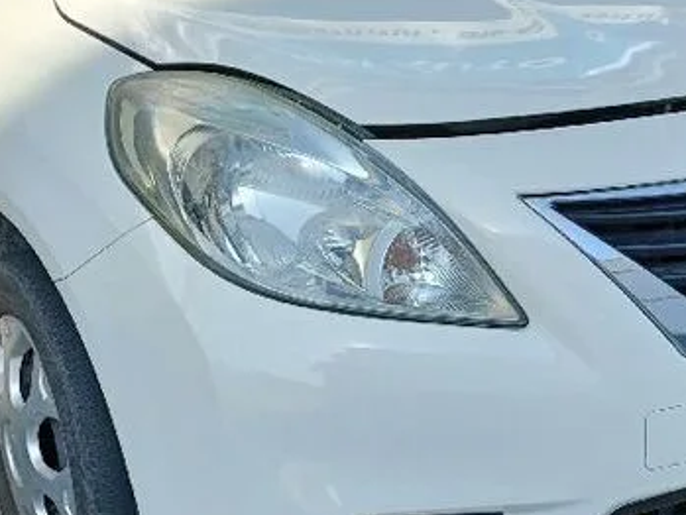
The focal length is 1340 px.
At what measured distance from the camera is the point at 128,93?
6.29 ft

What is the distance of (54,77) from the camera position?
204 cm

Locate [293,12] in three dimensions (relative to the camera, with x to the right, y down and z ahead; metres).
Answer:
(-0.08, -0.37, 2.03)

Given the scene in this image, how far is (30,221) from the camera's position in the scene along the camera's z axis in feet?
6.54

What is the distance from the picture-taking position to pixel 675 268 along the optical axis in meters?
1.79

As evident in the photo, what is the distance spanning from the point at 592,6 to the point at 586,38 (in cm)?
14

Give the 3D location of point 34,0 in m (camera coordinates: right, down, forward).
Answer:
(-0.50, -0.42, 2.16)

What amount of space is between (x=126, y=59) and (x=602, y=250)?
749mm

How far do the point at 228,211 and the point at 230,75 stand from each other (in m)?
0.23

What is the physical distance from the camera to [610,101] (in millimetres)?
1877

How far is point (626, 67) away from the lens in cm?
195

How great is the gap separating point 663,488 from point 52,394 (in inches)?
36.1

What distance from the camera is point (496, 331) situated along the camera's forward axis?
171 cm

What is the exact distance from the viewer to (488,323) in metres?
1.71

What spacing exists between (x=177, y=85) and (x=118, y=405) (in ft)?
1.51

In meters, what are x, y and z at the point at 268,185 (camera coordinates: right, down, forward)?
(-0.10, -0.10, 1.78)

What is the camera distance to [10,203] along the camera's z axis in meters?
2.05
